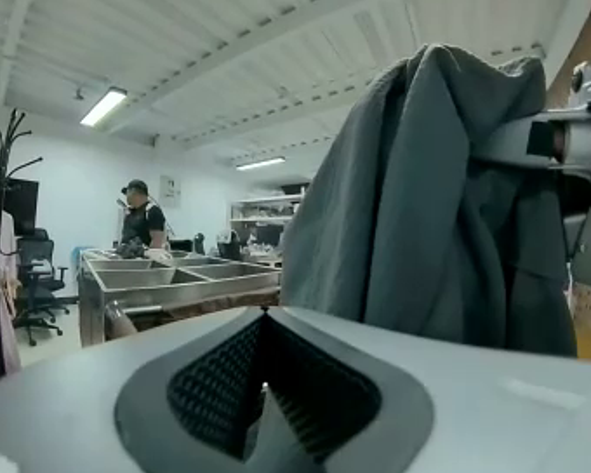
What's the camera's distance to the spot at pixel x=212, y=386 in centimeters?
8.0 cm.
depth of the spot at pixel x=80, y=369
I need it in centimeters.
5.9 cm.
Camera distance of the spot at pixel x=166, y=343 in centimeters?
7.7 cm.
